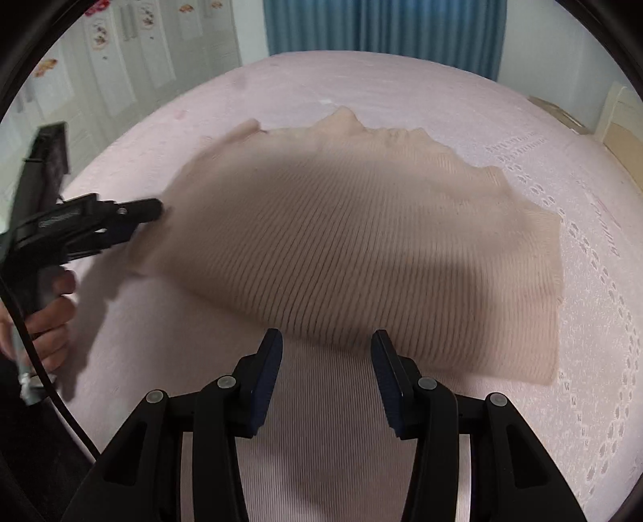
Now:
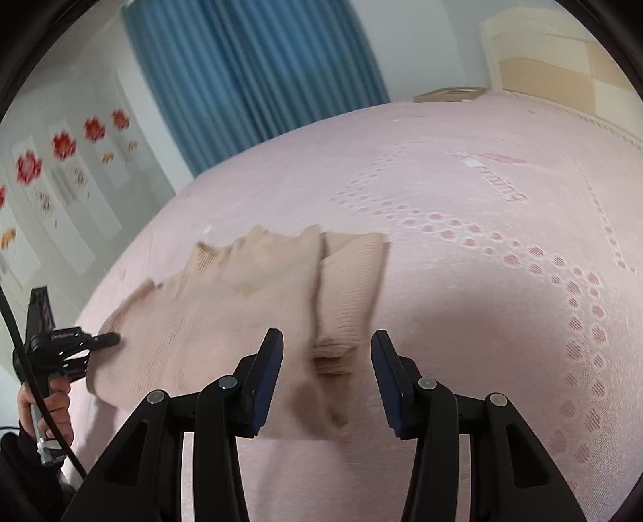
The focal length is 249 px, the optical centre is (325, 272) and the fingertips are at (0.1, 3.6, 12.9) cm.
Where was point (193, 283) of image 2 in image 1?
[346, 148]
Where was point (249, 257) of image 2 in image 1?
[430, 157]
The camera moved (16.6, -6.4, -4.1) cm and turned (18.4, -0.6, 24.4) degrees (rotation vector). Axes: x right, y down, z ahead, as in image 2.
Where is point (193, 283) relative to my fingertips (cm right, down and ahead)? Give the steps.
In image 1: (346, 148)
Lens distortion: too large to triangulate
Depth ≈ 31.0 cm
Right of the camera ≈ -18.3 cm
Down from the camera ≈ 1.5 cm
Offset = (right, down, depth) − fingertips = (-18.3, 1.5, 31.0) − (0.1, 3.6, 12.9) = (-18.4, -2.1, 18.1) cm
If I closed now, would that point be between the fingertips? no
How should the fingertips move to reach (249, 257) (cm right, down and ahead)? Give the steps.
In image 1: (430, 157)
Lens distortion: significant, but it mostly cancels in the depth
With the camera's turn undone = (430, 157) rotated by (-18.4, 0.6, -24.4) degrees = (386, 213)
Shift in x = 386 − 249 = 137 px
Pixels from centre = 386 − 325 = 61 px
Depth = (focal length × move right − pixels from centre × move ahead) / shift = (249 × 16.6 − 61 × (-4.1)) / 137 = (4133.4 − (-250.1)) / 137 = 4383.5 / 137 = 32.0 cm
Right of the camera ≈ -10.1 cm
Down from the camera ≈ -2.0 cm
Offset = (right, down, depth) − fingertips = (-10.1, -2.0, 32.0) − (0.1, 3.6, 12.9) = (-10.2, -5.6, 19.1) cm
If I closed now, would that point be between the fingertips? no
